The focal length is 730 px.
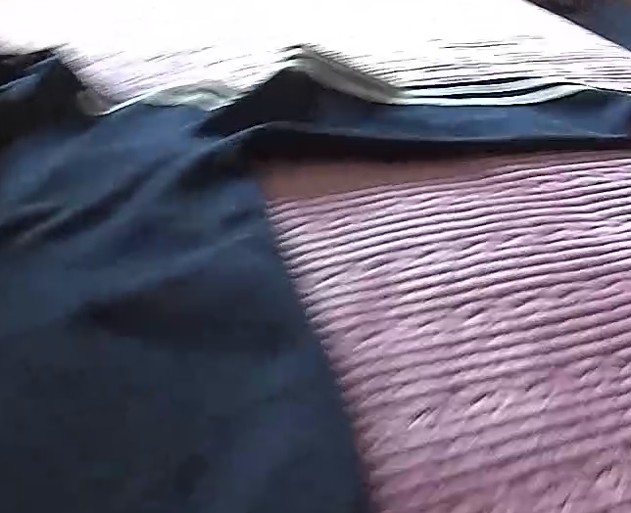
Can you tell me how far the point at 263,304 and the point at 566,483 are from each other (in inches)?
7.98

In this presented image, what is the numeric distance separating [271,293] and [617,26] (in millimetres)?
2296

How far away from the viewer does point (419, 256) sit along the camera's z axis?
48.6 centimetres

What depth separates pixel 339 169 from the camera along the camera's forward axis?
1.950ft

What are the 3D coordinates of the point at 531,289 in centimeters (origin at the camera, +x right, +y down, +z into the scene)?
(13.7, 1.7, 45.3)

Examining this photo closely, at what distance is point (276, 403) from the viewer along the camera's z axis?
36.2 cm

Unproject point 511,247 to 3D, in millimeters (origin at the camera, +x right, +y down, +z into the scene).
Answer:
(135, -10, 493)

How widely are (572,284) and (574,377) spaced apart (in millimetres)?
91

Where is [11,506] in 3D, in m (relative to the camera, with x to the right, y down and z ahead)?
(-0.147, 0.114, 0.312)

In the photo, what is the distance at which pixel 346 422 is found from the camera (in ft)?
1.14

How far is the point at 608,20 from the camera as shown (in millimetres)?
2342

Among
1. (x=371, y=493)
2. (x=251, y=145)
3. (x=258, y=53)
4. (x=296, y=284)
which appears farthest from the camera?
(x=258, y=53)

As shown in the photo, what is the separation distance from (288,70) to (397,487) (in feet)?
1.51

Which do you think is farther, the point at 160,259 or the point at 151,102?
the point at 151,102

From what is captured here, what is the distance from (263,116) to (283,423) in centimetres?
37.8

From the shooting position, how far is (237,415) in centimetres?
35.7

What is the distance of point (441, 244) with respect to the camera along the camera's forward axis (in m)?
0.50

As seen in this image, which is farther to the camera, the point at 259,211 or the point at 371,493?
the point at 259,211

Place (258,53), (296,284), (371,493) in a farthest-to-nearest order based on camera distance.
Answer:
(258,53)
(296,284)
(371,493)

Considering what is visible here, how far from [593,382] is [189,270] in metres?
0.26

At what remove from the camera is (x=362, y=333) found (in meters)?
0.42

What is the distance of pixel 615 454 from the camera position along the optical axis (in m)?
0.34
